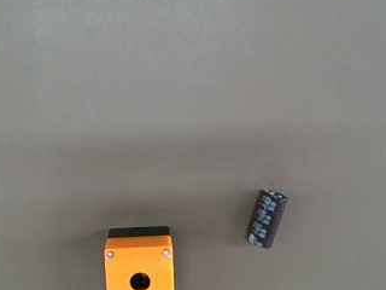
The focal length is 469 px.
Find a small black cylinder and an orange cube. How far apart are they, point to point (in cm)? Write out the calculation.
Small black cylinder: pixel (267, 216), depth ≈ 53.3 cm
Orange cube: pixel (139, 273), depth ≈ 50.9 cm
Difference across the image ≈ 15.6 cm
Depth difference = 53.3 - 50.9 = 2.4 cm
Total distance = √(difference across the image² + depth difference²) = √(15.6² + 2.4²) = 15.8 cm
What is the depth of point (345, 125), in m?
0.539
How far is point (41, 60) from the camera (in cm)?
51.4
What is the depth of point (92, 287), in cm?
56.1
